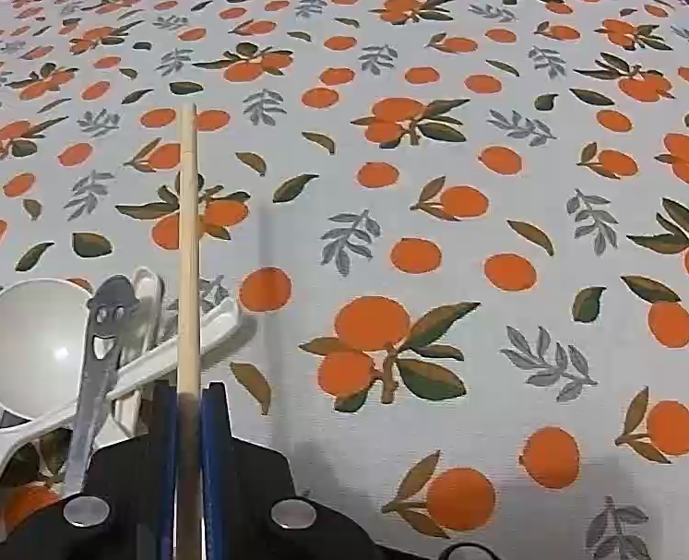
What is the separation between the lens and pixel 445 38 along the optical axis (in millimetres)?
347

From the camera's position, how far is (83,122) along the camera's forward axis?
1.048 ft

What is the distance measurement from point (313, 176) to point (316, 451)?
0.135m

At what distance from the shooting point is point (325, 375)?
0.198m

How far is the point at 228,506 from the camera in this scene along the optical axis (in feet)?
0.272

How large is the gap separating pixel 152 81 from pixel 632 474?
34.2 cm

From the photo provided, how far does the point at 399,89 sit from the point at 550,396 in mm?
193

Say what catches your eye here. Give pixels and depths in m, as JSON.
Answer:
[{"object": "light wooden chopstick", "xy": [187, 239], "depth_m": 0.149}, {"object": "orange-print cloth", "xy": [515, 239], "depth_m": 0.233}]

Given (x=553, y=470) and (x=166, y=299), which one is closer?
(x=553, y=470)

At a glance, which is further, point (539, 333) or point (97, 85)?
point (97, 85)

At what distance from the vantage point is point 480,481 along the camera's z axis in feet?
0.558

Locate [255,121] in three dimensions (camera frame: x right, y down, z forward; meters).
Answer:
(-0.047, -0.087, 0.300)

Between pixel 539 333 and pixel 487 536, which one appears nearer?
pixel 487 536

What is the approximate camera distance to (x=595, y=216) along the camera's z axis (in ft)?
0.782

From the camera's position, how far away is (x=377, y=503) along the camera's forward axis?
0.549 feet

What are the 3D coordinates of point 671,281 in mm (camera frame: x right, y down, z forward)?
(142, 2, 213)

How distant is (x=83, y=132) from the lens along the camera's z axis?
1.019 feet

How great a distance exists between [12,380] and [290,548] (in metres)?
0.157
